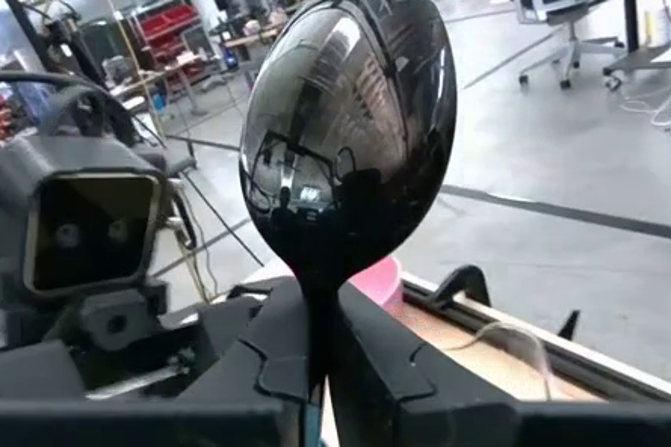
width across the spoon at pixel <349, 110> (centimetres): 4.9
